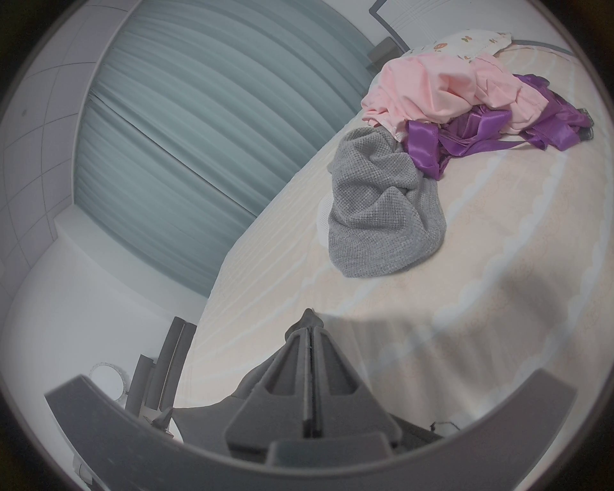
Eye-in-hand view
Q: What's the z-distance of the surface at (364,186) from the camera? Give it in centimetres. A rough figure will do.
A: around 17 centimetres
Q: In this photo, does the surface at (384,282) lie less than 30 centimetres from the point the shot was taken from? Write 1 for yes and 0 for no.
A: 1
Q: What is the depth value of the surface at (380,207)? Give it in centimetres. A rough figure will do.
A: around 15 centimetres
